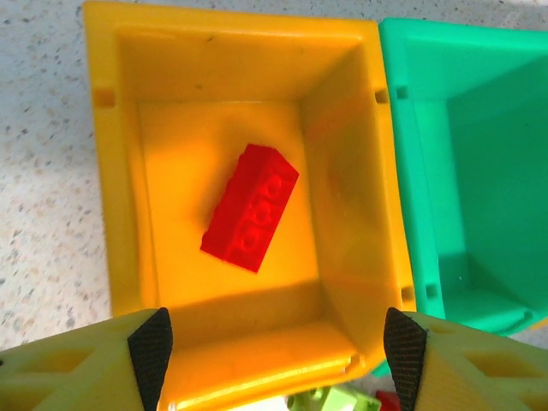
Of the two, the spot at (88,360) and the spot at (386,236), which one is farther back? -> The spot at (386,236) is the farther one.
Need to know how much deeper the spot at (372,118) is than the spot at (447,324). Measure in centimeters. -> The spot at (372,118) is 7.2 centimetres farther back.
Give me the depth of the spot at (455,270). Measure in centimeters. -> It's 24.5 centimetres away.
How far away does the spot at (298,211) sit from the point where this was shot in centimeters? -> I'd estimate 21.3 centimetres.
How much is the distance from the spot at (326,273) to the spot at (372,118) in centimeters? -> Estimated: 9.9 centimetres.
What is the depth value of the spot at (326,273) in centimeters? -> I'd estimate 20.5 centimetres.
